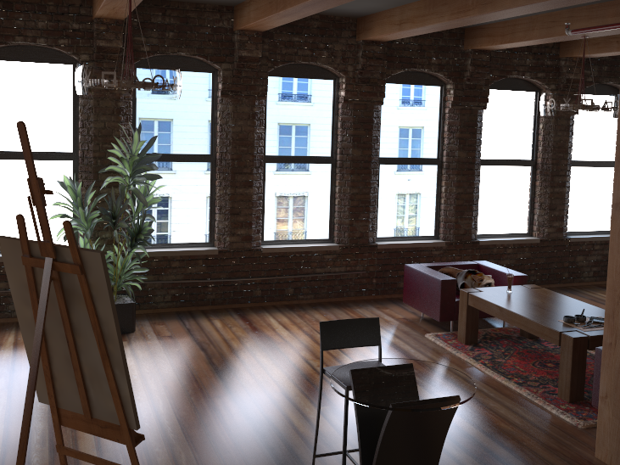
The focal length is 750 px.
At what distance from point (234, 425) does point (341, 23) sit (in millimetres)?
5017

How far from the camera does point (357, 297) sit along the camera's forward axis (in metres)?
9.27

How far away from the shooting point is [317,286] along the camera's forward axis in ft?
29.8

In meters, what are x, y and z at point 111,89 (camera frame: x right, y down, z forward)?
(-1.46, -1.06, 5.60)

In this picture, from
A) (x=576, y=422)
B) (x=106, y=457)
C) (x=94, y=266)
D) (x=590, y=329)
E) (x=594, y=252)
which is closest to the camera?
(x=94, y=266)

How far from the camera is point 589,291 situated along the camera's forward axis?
10.0 metres

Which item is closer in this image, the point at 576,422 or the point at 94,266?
the point at 94,266

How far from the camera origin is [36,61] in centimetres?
785

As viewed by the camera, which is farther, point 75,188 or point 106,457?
point 75,188

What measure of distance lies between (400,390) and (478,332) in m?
4.49

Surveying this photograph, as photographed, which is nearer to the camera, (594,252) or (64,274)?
(64,274)

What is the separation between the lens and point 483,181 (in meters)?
9.83

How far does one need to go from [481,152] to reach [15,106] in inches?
221

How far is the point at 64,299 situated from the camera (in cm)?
372

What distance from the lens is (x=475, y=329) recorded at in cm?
746

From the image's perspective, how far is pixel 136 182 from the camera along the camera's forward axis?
24.8 feet

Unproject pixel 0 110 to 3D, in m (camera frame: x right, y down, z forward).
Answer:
(-3.16, -1.25, 7.83)

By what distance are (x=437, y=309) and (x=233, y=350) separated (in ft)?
7.03

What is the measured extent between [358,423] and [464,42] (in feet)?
21.4

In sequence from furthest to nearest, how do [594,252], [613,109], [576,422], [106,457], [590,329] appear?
[594,252], [613,109], [590,329], [576,422], [106,457]

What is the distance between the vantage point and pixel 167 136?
8419 mm

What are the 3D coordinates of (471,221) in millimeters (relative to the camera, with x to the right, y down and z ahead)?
(2093, -147, 9658)

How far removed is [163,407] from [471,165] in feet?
17.6
